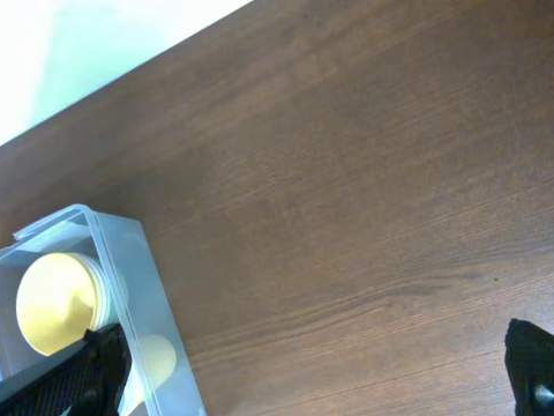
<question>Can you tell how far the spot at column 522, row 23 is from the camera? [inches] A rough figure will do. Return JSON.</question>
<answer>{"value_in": 15}</answer>
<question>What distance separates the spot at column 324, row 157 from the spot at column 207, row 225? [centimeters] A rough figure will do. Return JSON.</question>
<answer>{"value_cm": 17}</answer>
